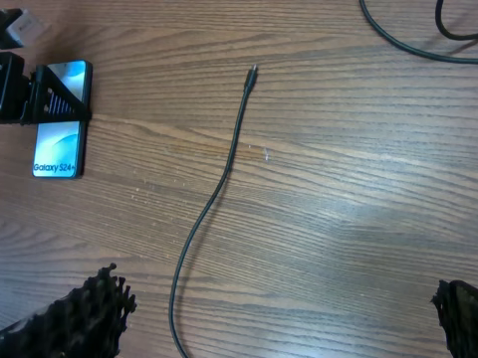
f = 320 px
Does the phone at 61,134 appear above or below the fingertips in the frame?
above
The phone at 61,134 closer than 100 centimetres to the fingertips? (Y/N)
Y
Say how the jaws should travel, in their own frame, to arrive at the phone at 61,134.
left by 29.5 centimetres, then down by 5.1 centimetres, then forward by 32.6 centimetres
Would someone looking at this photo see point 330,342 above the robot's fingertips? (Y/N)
N
